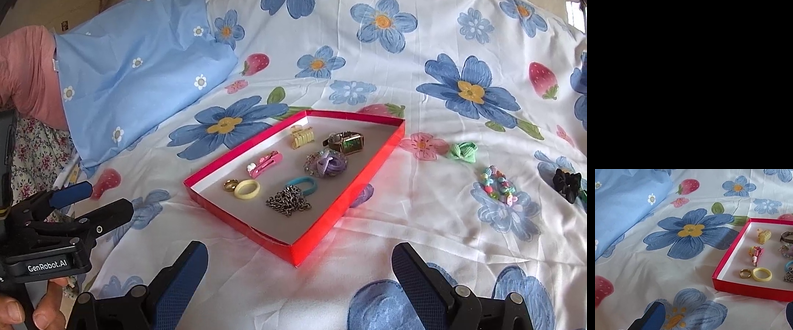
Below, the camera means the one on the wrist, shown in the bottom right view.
Prompt: So how far away from us is the pink hair clip seen at [756, 252] in this picture (cm)? Tell me briefly.
Response: Its depth is about 36.0 cm.

Prompt: Need depth of the point at [628, 215] from the camera. In cm, please. Tell me briefly.
Response: Somewhere near 61.4 cm.

Prompt: Could you estimate how far the watch seen at [792, 238] is from the camera (cm)? Tell me briefly.
Response: About 38.0 cm from the camera.

Prompt: Tell me the distance between the pink hair clip seen at [756, 252] and the watch seen at [792, 238]. In cm, please. Tell me briefly.
Response: The distance is about 14.3 cm.

Prompt: How far is the shallow red tray seen at [774, 296] from me, looking through this camera (cm)? Tell me briefly.
Response: 22.8 cm or so.

